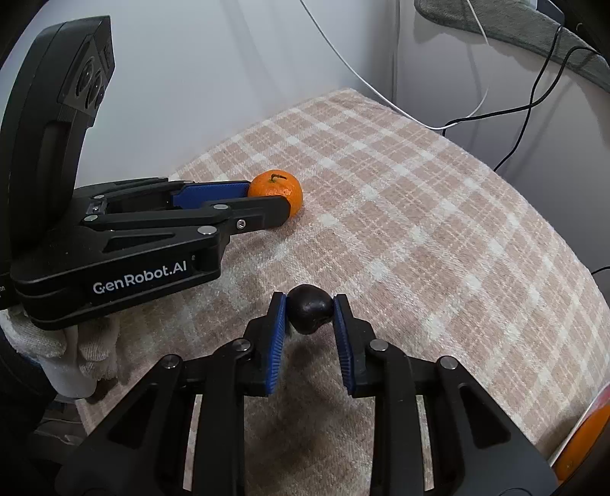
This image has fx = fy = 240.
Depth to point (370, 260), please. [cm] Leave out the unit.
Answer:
13.9
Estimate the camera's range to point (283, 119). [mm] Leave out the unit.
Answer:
236
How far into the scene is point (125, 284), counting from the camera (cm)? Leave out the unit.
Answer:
5.2
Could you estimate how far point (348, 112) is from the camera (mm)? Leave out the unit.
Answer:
230
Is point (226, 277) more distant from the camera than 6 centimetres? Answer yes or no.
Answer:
yes
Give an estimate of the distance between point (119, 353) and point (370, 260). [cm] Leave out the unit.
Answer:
19.4
